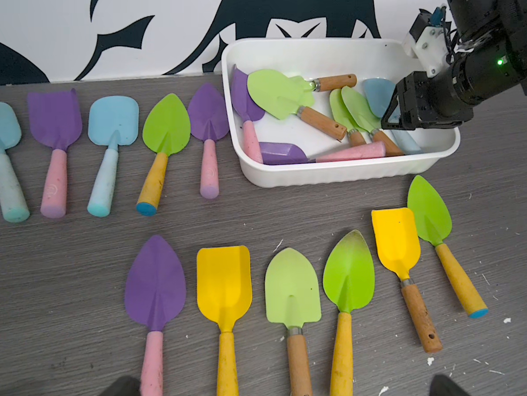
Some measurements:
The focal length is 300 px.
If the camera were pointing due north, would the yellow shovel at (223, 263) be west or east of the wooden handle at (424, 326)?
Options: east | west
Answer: west
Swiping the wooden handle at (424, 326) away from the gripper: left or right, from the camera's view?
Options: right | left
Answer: right
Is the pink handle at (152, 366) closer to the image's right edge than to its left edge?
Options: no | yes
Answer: no
